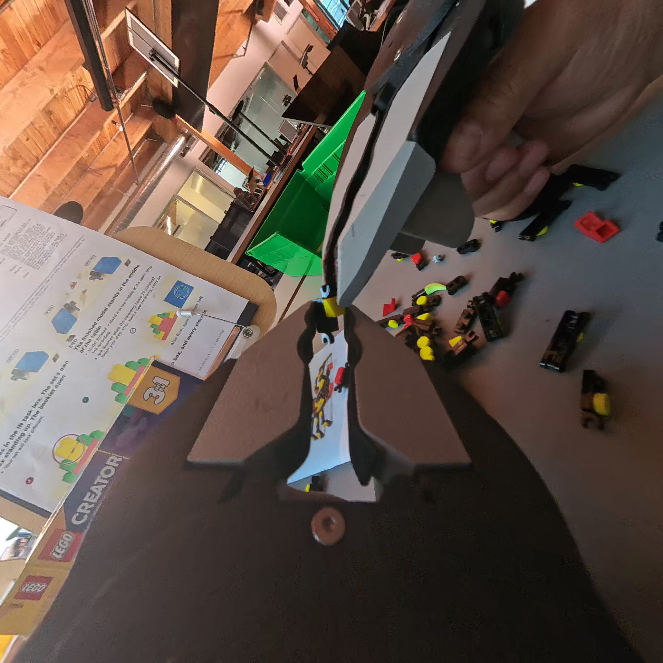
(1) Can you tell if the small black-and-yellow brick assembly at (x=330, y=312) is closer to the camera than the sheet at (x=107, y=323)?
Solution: yes
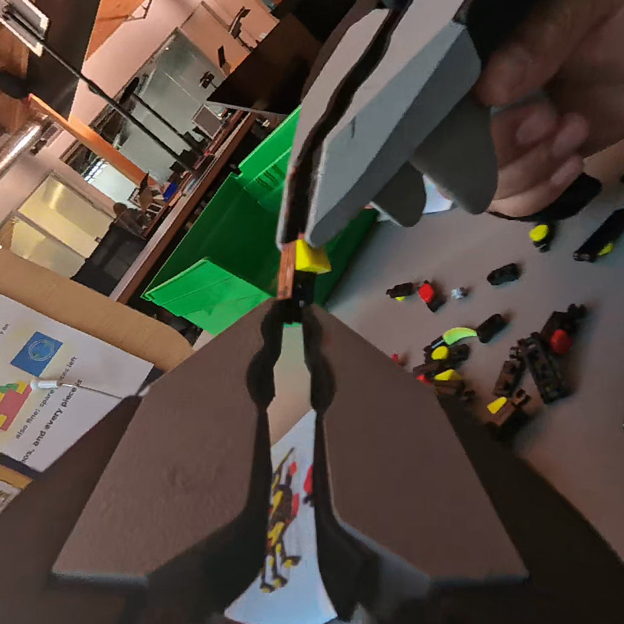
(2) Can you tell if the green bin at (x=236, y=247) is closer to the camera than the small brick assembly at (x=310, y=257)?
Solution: no
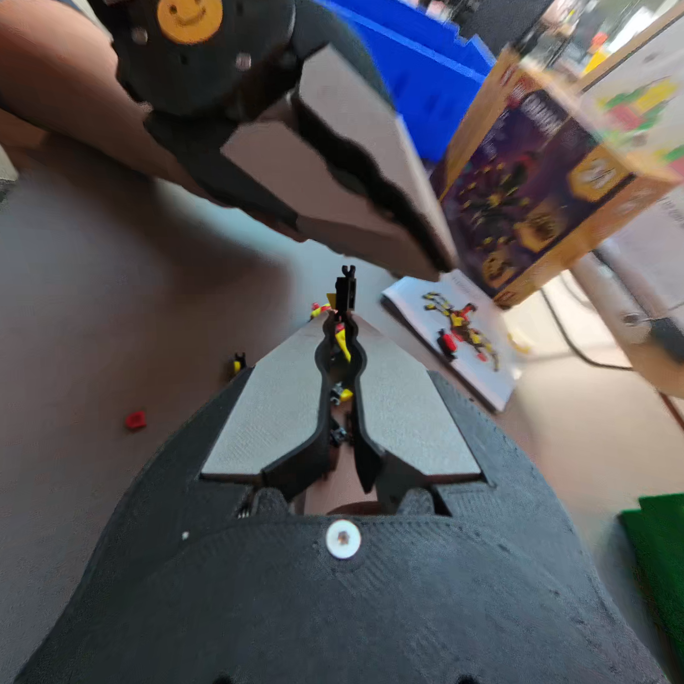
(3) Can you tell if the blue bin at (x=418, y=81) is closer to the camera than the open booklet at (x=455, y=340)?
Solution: no
